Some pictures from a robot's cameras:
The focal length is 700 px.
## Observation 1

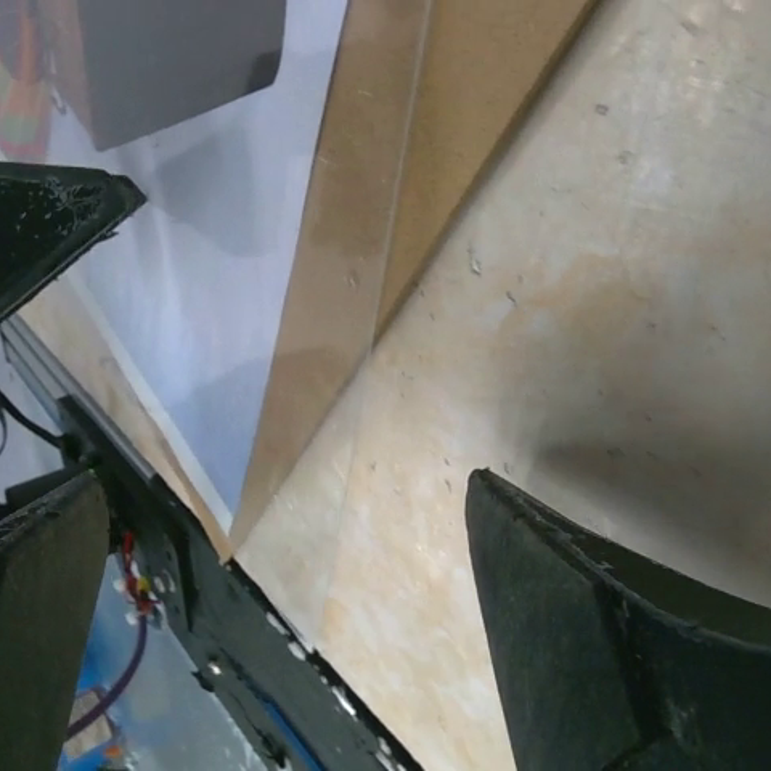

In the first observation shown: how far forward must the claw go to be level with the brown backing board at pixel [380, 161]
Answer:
5.6 cm
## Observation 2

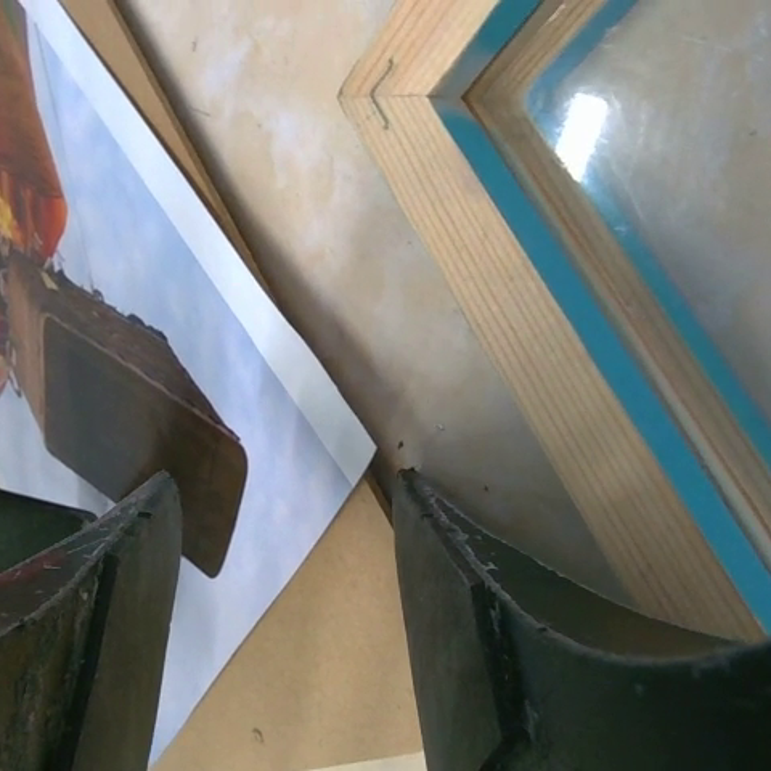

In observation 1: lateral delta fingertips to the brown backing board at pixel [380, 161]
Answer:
right: 2.0 cm
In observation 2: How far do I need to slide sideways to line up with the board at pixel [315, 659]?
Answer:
right: 0.7 cm
